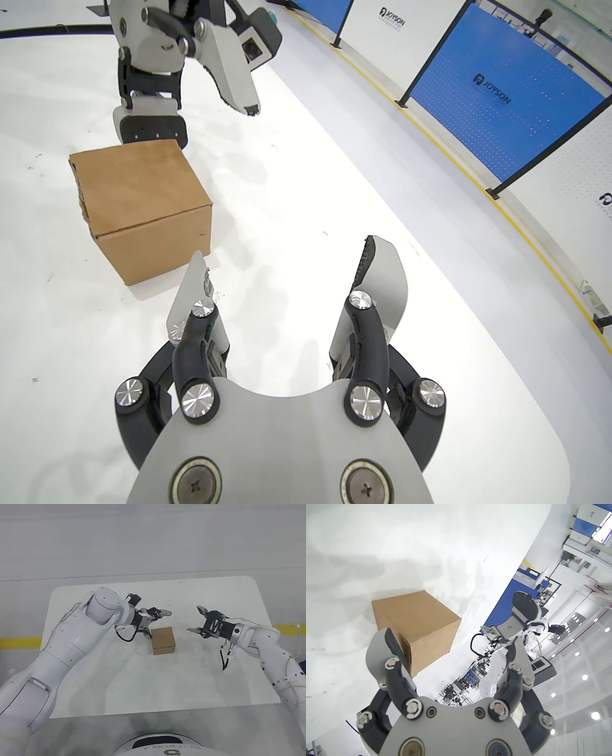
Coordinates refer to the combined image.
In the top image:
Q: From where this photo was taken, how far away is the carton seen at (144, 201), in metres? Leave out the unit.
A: 0.163
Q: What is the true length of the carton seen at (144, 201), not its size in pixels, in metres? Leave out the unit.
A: 0.109
